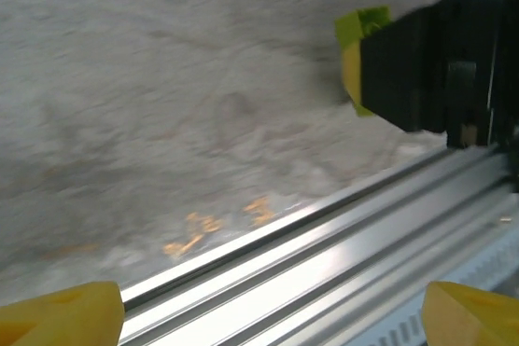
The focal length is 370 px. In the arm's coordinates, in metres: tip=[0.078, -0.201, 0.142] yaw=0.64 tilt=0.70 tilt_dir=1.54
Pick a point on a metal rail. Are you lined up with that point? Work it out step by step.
Metal rail: pixel (260, 311)
Going straight down, the gripper lands at: (165, 242)
Error right in the image: about 0.062 m
Error up in the image: about -0.047 m
Image right, in the arm's axes = (cos(yaw), sin(yaw)) = (cos(0.64), sin(0.64)) = (0.802, 0.597)
Image up, in the arm's axes = (-sin(yaw), cos(yaw)) = (-0.597, 0.802)
Move = error right * image right + error up * image up = 0.062 * (0.802, 0.597) + (-0.047) * (-0.597, 0.802) = (0.078, -0.001) m
New position = tip + move = (0.078, -0.201) + (0.078, -0.001) = (0.156, -0.202) m
Length of the move = sqrt(0.078^2 + (-0.001)^2) = 0.078 m
Lined up (within 0.02 m)? 0.078 >= 0.02, so no
